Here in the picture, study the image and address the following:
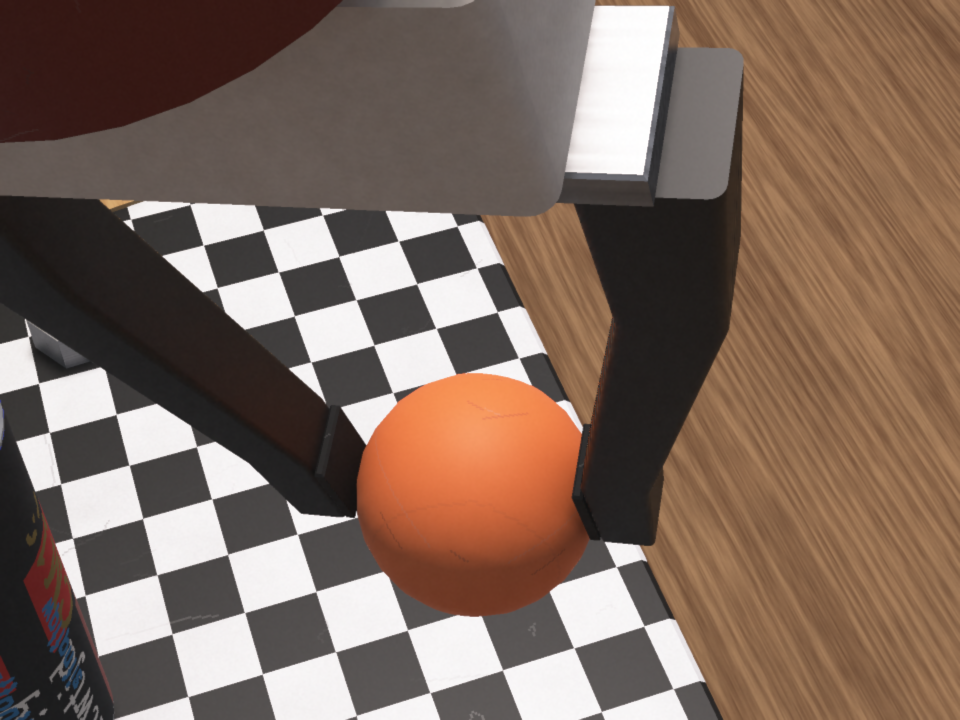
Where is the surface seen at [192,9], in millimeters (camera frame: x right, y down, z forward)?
(-22, -27, 133)

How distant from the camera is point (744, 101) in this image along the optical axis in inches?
60.54

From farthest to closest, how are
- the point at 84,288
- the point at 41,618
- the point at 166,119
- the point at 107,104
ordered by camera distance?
the point at 41,618 > the point at 84,288 > the point at 166,119 > the point at 107,104

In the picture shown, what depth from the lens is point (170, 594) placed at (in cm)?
48.9

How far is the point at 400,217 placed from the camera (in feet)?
1.921

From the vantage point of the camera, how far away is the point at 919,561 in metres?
1.214

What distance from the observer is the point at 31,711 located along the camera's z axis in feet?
1.350

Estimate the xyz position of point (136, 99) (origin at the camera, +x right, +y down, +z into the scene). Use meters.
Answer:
(-0.028, -0.021, 0.139)

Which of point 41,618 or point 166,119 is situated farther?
point 41,618

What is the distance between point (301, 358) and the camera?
0.545m

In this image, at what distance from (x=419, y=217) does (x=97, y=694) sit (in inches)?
8.40

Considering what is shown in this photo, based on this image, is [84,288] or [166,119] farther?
[84,288]

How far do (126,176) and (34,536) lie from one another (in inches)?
8.74

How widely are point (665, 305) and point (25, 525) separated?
0.718 feet

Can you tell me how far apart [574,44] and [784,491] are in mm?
1109

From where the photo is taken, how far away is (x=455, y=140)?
0.536 ft

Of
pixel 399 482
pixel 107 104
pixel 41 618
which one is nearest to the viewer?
pixel 107 104

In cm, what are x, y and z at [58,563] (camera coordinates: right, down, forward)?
(-10.1, 4.9, 40.7)

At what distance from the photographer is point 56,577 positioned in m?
0.403

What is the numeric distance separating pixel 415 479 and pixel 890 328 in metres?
1.128

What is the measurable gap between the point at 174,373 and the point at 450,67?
114 mm

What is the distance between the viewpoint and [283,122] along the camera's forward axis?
166 millimetres
